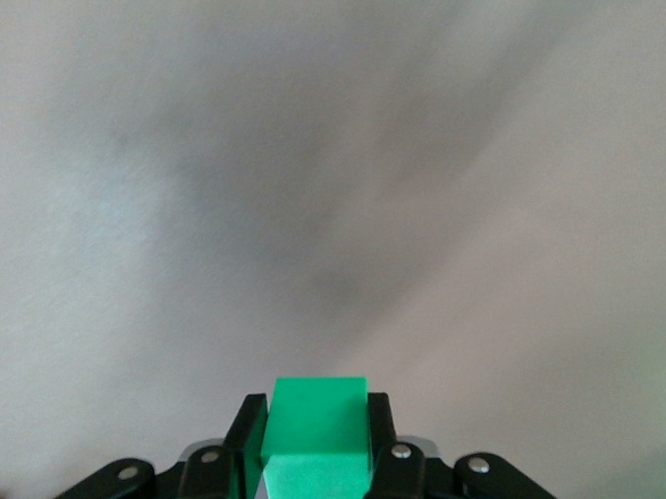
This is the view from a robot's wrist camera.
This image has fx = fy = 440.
What's the camera's distance to point <464, 16> (inches)?
Answer: 7.3
Give an estimate of the distance between point <464, 16> and point <296, 426>. [inches]
Answer: 7.0
Could you figure out which of point <374, 167> and point <296, 426> is farther away?
Answer: point <374, 167>
